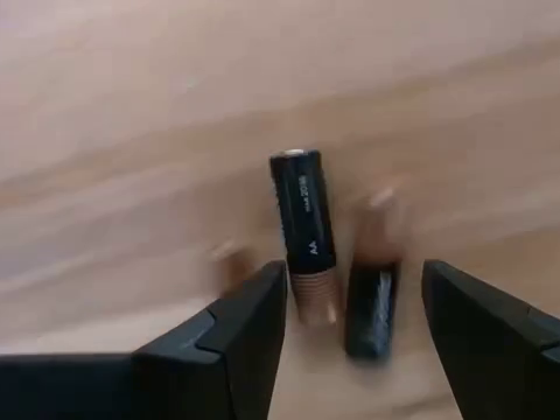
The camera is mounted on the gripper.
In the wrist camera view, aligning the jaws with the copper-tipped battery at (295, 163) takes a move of 0.019 m left and 0.031 m up.
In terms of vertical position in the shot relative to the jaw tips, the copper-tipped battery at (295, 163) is further up.
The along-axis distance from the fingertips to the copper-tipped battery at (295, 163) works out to 0.005 m.
